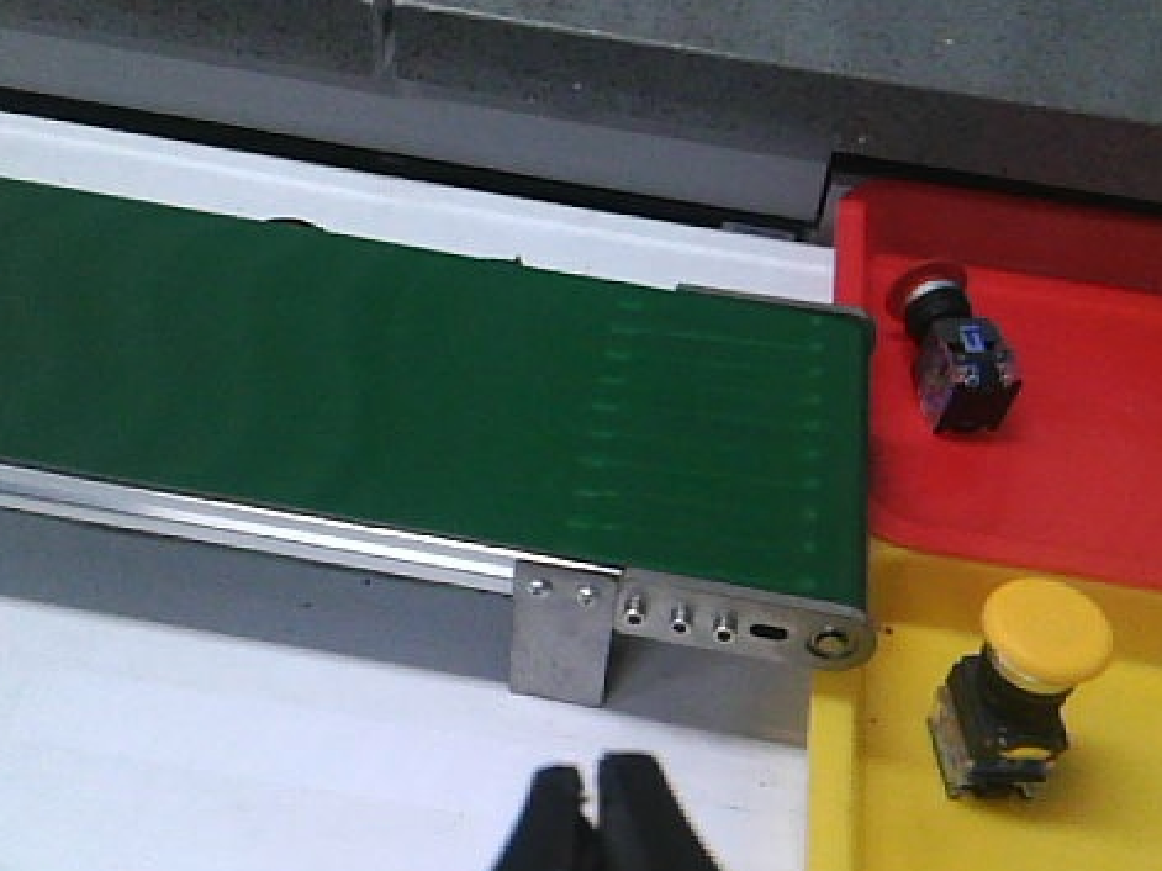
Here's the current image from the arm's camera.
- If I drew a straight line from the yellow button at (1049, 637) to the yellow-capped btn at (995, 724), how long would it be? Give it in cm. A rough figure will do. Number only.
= 4
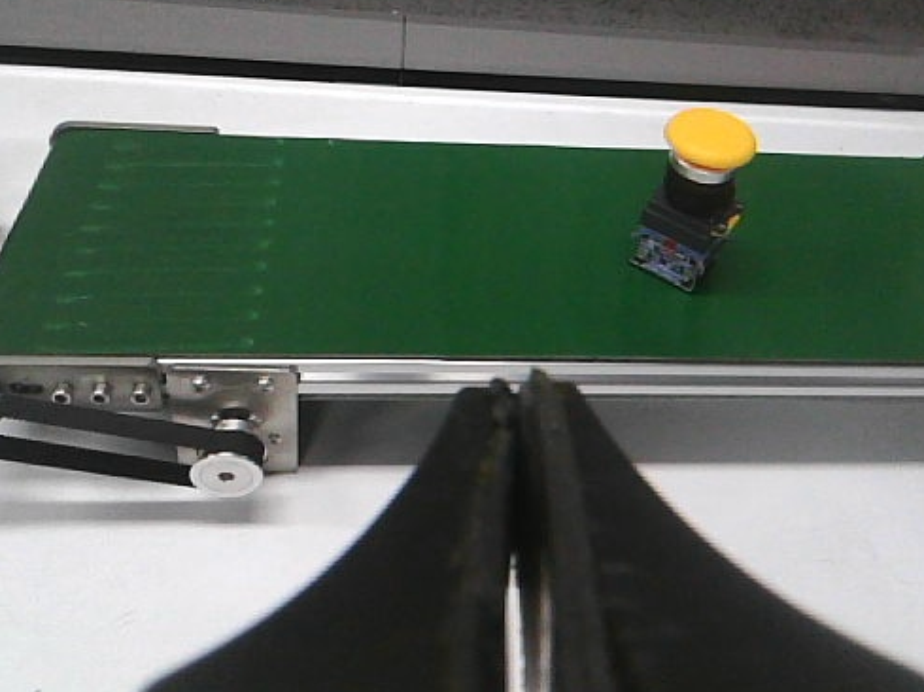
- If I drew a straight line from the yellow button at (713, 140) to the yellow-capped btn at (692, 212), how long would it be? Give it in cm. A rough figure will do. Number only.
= 3
